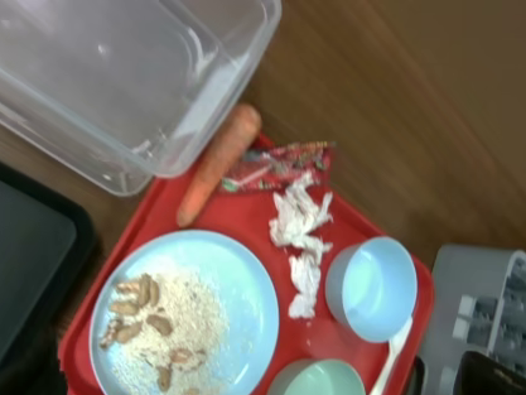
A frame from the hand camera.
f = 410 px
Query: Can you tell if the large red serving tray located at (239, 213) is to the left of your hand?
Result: yes
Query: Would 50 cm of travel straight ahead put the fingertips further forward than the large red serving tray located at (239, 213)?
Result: yes
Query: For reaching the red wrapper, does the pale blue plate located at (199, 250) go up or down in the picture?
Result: up
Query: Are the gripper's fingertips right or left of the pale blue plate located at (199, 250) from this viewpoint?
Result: right
